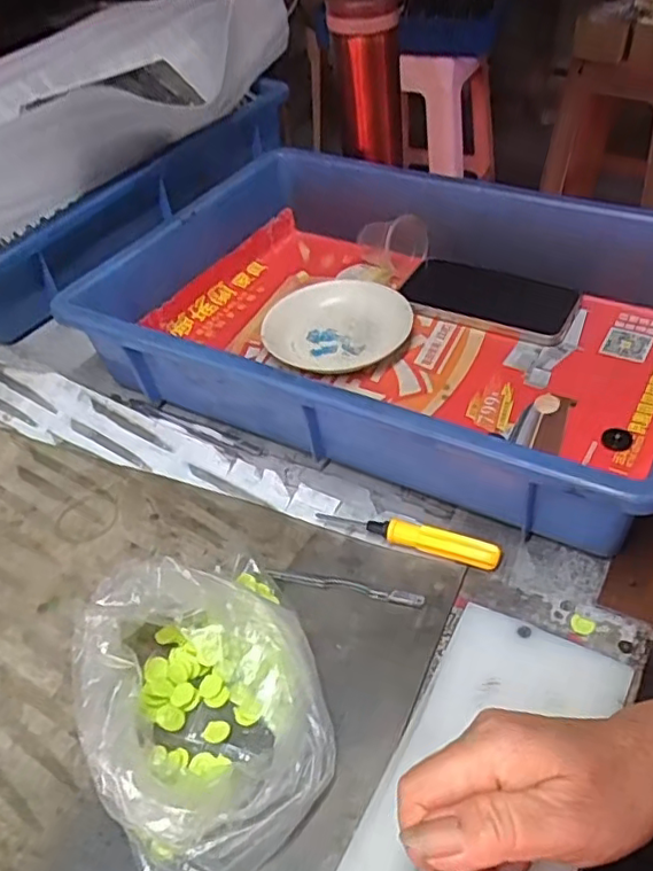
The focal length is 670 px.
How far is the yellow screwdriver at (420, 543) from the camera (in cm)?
41.3
